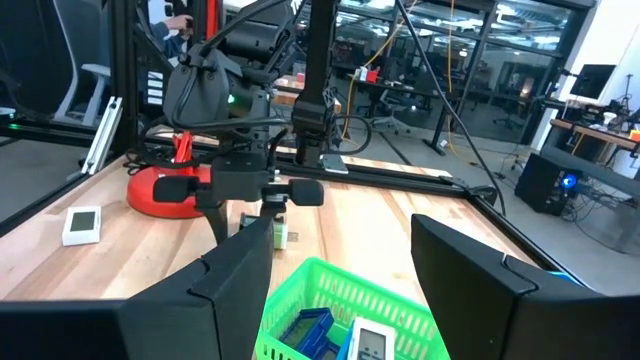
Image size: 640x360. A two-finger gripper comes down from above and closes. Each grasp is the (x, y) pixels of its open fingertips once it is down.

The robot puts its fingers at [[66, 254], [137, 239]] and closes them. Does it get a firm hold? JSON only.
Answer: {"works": false, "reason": "misses"}

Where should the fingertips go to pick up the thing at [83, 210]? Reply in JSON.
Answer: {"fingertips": [[55, 231], [111, 225]]}

